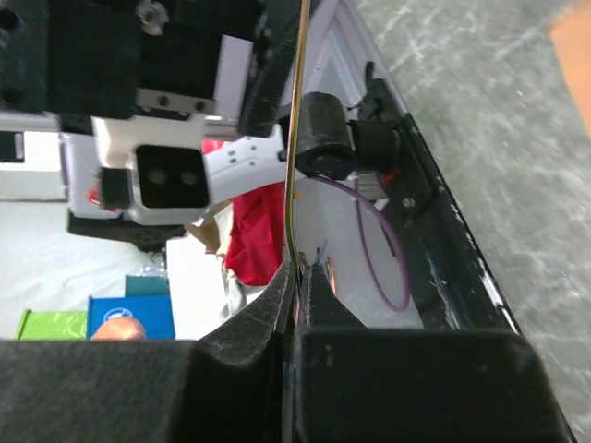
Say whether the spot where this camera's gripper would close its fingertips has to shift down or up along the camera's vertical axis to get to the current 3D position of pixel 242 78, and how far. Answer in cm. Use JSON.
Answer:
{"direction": "up", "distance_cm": 9.9}

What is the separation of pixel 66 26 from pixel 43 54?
0.056 feet

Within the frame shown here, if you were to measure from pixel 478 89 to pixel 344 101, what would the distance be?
27.4 centimetres

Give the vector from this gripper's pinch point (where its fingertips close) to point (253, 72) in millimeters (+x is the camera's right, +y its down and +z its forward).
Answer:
(-25, -96, 61)

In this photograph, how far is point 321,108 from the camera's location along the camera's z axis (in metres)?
0.438

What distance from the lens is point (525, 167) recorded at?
332 mm

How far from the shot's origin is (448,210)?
1.377 ft

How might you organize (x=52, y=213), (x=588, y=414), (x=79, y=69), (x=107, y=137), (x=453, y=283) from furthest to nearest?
(x=52, y=213) > (x=453, y=283) > (x=588, y=414) > (x=107, y=137) > (x=79, y=69)

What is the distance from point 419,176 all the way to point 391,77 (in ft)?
0.499

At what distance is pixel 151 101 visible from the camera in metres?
0.215

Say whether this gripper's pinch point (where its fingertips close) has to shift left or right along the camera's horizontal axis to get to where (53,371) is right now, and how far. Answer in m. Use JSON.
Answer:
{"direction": "left", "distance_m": 0.023}

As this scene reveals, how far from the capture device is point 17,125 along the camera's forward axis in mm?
673

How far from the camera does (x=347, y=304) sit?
2.078 feet

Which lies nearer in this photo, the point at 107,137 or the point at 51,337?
the point at 107,137

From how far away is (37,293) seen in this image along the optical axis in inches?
106.86

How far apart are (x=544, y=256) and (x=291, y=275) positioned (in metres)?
0.283

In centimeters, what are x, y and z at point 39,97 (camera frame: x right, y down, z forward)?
(-11.0, -5.3, 17.7)

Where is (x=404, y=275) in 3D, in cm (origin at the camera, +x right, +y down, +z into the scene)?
(13.4, 6.6, 48.6)

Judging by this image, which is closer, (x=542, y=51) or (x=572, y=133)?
(x=572, y=133)

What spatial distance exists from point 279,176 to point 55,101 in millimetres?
307

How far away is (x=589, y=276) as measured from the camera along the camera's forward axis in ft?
0.926

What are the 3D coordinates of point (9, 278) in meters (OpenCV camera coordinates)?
(-1.870, 0.373, 2.728)

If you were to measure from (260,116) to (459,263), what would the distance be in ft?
0.922

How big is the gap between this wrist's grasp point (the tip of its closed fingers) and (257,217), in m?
0.597

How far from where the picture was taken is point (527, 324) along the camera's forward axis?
0.333 meters

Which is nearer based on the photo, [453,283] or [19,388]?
[19,388]

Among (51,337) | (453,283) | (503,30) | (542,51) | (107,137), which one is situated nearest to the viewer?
(107,137)
